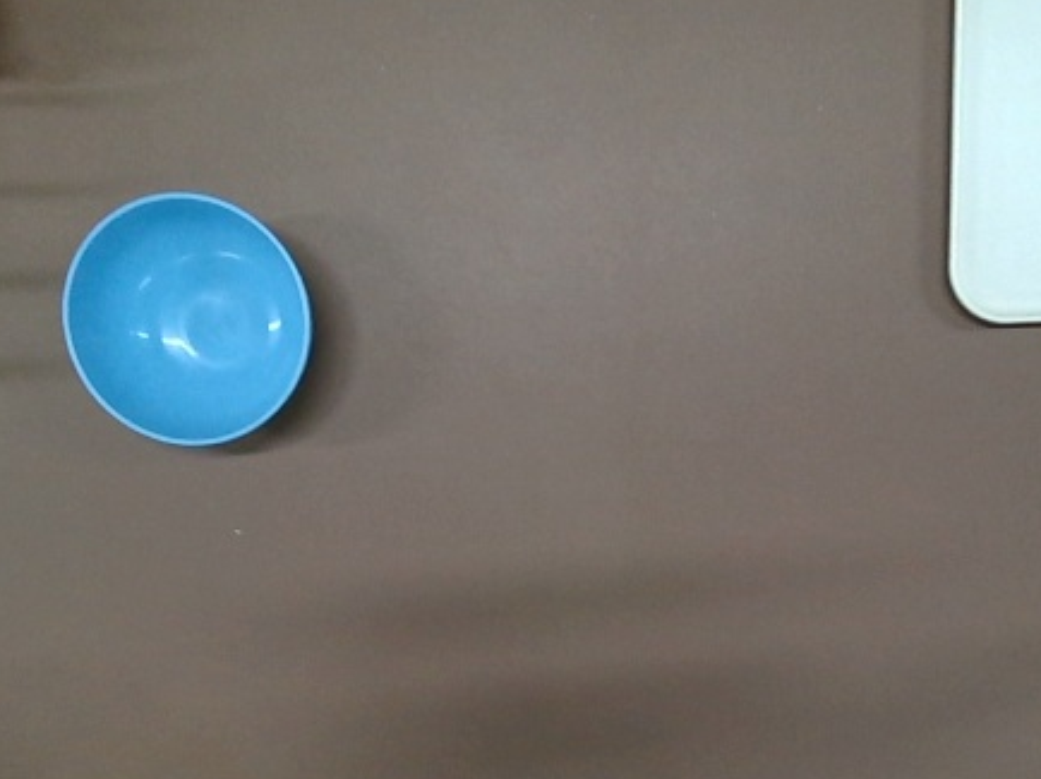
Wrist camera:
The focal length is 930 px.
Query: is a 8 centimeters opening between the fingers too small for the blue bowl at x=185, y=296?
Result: Yes.
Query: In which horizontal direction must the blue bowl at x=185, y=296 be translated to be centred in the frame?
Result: Right.
